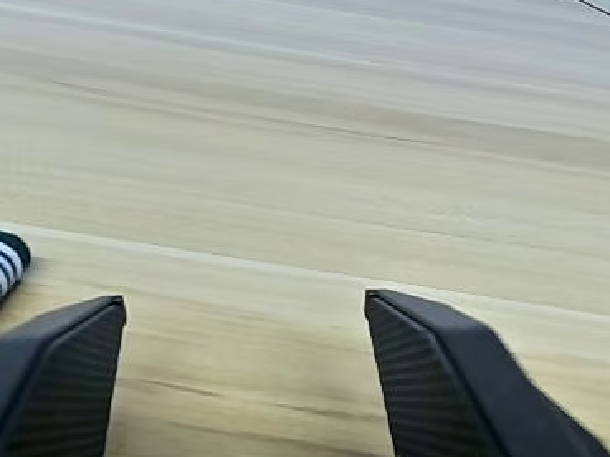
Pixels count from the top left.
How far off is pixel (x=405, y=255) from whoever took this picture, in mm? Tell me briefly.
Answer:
Estimated at 164 millimeters.
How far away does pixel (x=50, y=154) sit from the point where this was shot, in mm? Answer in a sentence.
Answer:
I'd estimate 172 millimeters.
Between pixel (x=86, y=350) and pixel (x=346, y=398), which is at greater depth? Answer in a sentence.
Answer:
The farther one is pixel (x=346, y=398).
